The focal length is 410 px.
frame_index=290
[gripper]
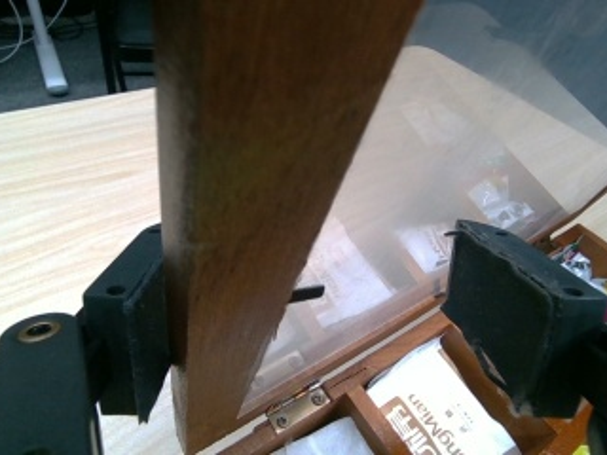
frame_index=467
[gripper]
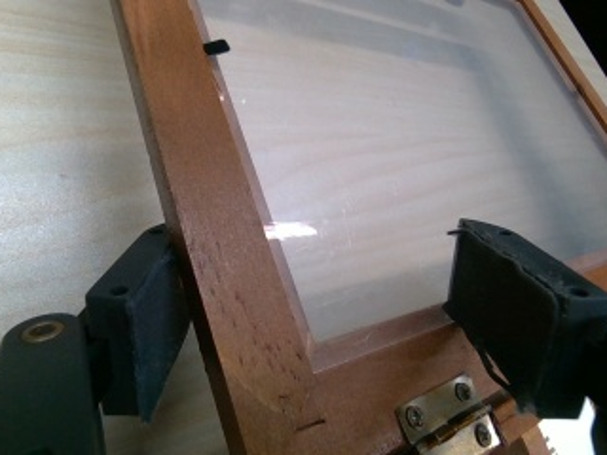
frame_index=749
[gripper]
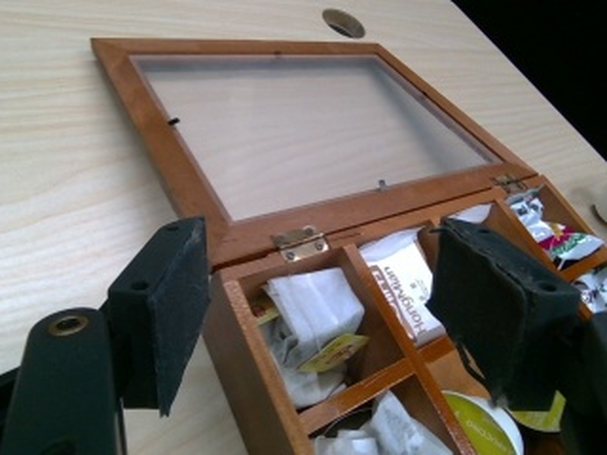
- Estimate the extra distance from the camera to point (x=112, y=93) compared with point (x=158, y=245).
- 18 cm.
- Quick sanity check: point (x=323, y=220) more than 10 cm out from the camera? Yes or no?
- Yes.
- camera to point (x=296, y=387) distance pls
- 18 cm.
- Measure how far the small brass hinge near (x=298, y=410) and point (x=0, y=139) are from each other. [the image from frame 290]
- 31 cm.
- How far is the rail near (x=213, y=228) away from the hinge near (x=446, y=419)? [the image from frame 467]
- 6 cm.
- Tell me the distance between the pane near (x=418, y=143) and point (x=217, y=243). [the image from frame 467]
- 16 cm.
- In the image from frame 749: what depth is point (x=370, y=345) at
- 19 cm.
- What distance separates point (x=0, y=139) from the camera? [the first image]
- 30 cm.
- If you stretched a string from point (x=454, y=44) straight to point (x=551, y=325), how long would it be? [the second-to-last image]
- 26 cm.
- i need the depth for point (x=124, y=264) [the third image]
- 20 cm.
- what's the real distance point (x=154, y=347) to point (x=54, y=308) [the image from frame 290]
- 18 cm.
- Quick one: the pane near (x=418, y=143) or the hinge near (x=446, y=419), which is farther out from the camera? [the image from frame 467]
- The pane.
